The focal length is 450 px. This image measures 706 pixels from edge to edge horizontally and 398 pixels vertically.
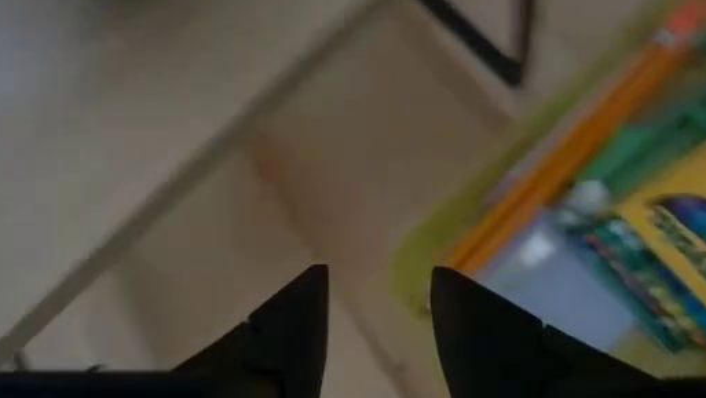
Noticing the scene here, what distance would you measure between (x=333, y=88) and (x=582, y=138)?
0.150 m

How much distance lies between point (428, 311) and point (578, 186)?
102mm

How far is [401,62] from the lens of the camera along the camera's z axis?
281mm

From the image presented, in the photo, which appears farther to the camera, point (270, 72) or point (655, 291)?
point (655, 291)

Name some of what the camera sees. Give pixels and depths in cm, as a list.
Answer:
- green-handled scissors (695,106): 21.6 cm
- thin orange pencils (585,148): 22.8 cm

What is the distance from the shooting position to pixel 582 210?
8.78 inches

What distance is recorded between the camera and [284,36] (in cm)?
13.4

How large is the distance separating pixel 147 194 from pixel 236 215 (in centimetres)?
16.0

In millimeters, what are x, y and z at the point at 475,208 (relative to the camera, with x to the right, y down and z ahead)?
(68, 5, 247)

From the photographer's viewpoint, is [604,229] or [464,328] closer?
[464,328]

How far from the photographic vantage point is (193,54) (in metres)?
0.145

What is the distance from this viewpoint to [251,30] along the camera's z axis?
13.9cm

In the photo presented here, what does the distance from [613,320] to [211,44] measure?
0.214 meters

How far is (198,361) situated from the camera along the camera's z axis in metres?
0.062

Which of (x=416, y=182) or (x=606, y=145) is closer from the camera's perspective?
(x=606, y=145)

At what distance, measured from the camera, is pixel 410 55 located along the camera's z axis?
11.01 inches

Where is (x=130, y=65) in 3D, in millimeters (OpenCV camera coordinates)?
(-77, -46, 153)

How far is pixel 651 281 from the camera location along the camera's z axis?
0.615ft
